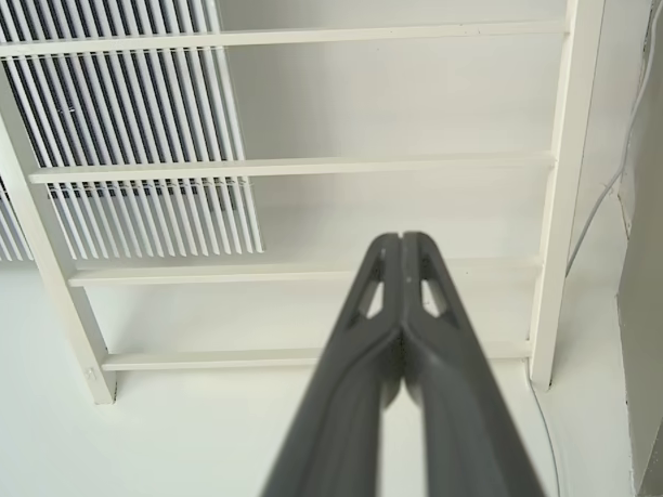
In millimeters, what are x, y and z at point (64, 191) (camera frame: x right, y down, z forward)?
(-455, -100, 951)

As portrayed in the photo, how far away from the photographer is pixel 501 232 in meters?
1.074

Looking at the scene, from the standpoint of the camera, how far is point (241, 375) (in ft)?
3.532

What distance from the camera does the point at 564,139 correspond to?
2.353 feet

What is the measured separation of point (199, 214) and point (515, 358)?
25.52 inches

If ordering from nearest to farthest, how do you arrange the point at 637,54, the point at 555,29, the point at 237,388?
the point at 555,29
the point at 637,54
the point at 237,388

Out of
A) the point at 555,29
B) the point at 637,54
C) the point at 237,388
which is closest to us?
the point at 555,29

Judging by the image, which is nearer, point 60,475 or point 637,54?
point 637,54

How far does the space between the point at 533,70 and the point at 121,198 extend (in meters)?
0.773

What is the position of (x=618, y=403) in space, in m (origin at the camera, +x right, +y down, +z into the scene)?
(0.540, 0.293, 0.965)

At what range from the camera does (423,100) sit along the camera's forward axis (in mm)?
967

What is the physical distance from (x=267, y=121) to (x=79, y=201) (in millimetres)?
360

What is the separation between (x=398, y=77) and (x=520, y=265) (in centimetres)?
40.5

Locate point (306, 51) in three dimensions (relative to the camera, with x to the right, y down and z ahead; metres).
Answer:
(-0.044, -0.357, 0.944)

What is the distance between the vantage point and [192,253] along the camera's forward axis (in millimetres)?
1044

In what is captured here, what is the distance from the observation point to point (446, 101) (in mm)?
962

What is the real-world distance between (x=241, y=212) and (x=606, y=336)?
0.733 meters

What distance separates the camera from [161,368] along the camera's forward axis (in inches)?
42.56

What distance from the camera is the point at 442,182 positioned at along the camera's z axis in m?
1.035

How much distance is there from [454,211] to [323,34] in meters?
0.505

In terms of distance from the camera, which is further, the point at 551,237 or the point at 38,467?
the point at 38,467

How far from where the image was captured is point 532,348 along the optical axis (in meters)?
0.944

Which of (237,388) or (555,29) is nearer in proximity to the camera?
(555,29)
